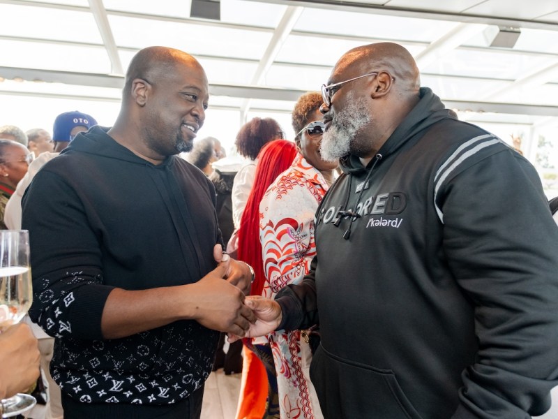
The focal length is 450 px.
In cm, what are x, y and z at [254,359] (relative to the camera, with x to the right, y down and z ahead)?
(-16, 95, 281)

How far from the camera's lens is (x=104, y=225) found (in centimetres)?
137

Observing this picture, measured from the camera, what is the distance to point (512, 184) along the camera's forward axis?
1.07 meters

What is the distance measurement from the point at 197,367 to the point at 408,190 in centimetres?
91

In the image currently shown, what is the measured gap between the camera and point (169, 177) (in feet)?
5.32

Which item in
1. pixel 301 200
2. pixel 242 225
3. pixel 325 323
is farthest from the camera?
pixel 242 225

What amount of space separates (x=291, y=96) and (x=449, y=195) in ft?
16.9

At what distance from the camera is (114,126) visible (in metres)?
1.62

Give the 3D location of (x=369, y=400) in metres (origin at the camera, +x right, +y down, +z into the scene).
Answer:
(0.26, 0.55, 1.28)

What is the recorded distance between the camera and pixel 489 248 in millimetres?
1055

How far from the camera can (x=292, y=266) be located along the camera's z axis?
1974 millimetres

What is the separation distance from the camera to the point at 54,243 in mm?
1275

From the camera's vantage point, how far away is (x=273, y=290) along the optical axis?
2.11 metres

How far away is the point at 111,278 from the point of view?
4.59 ft

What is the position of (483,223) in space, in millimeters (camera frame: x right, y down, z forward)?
(491, 33, 1066)

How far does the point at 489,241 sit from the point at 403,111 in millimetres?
606

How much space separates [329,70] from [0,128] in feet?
13.8

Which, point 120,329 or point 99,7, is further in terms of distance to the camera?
point 99,7

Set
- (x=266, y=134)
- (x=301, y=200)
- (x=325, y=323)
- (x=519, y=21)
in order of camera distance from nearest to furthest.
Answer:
(x=325, y=323) → (x=301, y=200) → (x=266, y=134) → (x=519, y=21)

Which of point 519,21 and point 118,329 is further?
point 519,21

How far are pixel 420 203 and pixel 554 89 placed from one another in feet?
24.3

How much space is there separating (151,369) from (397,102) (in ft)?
3.85

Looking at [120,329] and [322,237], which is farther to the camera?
[322,237]
